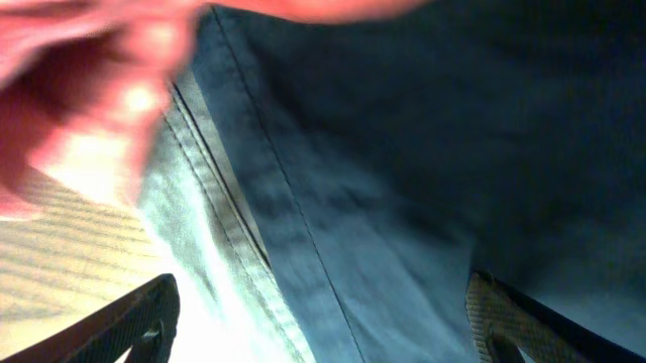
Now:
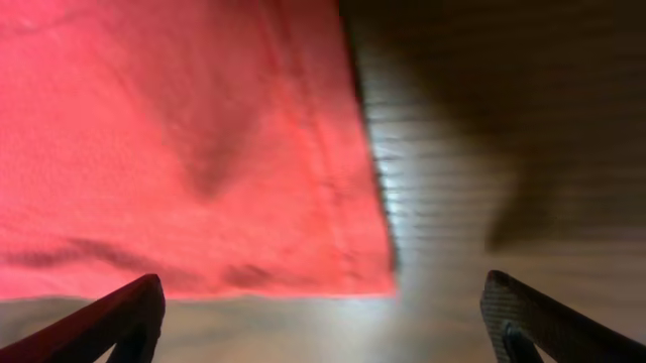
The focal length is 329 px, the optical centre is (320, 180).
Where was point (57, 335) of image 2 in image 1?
on the gripper
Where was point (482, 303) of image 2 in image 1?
on the gripper
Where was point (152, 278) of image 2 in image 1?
on the gripper
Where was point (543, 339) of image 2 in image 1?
on the gripper
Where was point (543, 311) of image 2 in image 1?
on the gripper
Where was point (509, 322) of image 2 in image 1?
on the gripper
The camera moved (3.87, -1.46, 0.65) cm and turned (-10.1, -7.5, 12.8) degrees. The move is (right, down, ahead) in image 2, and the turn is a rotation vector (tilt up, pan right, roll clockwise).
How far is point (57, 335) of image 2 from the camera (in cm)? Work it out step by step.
Same point in image 1: it moves with the camera, so can't triangulate
Estimated depth ≈ 6.2 cm
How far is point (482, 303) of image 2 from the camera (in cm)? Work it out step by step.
Same point in image 1: it moves with the camera, so can't triangulate
Estimated depth ≈ 9.6 cm
